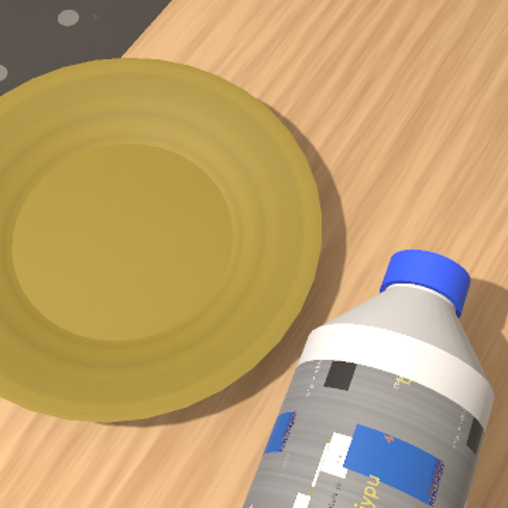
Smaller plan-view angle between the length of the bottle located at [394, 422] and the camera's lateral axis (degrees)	68°
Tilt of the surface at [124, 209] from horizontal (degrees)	0°
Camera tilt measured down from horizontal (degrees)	64°
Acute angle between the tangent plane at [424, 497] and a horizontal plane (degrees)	29°
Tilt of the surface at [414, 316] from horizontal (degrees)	37°
